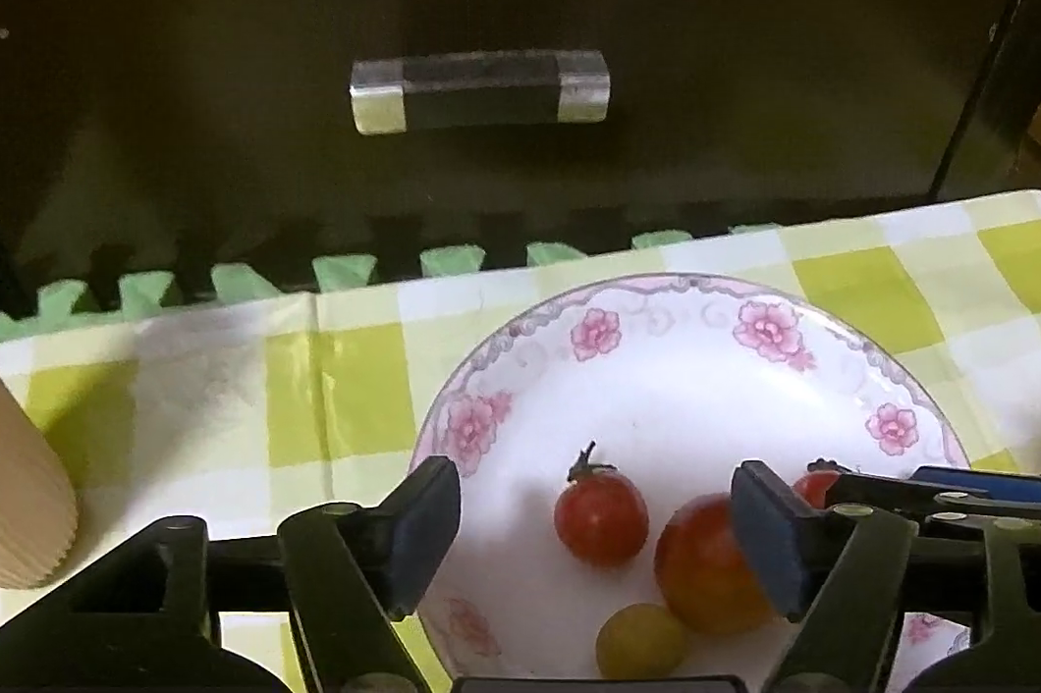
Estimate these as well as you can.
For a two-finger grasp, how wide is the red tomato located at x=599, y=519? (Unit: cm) 3.0 centimetres
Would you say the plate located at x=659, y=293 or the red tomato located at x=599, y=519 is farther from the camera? The plate
